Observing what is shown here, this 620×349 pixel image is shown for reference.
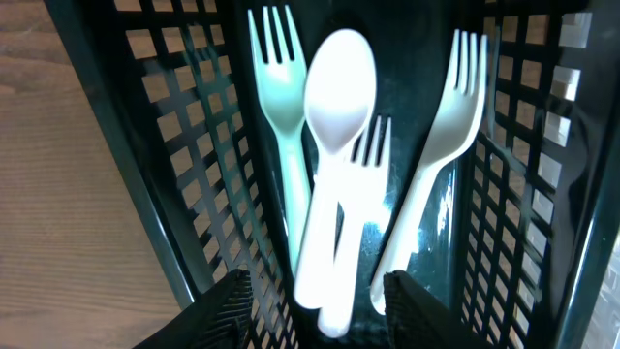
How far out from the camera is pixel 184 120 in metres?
0.11

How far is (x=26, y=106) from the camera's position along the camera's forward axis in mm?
185

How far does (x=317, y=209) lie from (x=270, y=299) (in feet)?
0.19

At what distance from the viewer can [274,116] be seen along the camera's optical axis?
0.15 metres

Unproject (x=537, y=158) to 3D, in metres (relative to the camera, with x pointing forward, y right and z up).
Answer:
(0.094, 0.068, 0.005)

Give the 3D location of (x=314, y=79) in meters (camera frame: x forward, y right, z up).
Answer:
(0.142, 0.001, 0.043)

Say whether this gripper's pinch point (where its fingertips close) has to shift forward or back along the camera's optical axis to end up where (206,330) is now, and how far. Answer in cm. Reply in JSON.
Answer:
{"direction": "back", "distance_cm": 3.5}

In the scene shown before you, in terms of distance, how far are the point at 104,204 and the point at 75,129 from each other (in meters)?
0.05

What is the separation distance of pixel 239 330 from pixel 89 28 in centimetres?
8.5

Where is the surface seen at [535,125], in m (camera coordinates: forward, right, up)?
(0.094, 0.067, 0.015)

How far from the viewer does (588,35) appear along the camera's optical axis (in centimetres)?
7.1

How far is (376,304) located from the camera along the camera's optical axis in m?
0.20

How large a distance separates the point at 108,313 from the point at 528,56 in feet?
1.07

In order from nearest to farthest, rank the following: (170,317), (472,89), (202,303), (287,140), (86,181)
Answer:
(202,303) < (472,89) < (287,140) < (86,181) < (170,317)

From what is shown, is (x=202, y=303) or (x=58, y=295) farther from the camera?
(x=58, y=295)

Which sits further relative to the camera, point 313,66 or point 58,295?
point 58,295

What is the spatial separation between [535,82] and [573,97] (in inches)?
0.68

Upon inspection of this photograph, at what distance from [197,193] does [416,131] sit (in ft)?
0.35

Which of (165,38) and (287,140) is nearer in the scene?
(165,38)

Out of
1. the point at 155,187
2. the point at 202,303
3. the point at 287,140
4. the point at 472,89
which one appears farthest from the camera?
the point at 287,140

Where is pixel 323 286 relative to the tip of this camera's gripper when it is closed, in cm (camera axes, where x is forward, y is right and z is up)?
(7.9, 0.7, -2.8)

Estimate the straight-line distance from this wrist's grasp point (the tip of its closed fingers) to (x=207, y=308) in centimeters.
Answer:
3.6

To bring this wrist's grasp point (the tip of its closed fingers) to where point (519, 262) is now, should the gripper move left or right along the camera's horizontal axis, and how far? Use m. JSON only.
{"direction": "right", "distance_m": 0.075}

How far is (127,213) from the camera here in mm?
210

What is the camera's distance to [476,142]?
141 millimetres

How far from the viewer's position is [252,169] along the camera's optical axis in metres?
0.16

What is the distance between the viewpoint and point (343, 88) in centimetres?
14.3
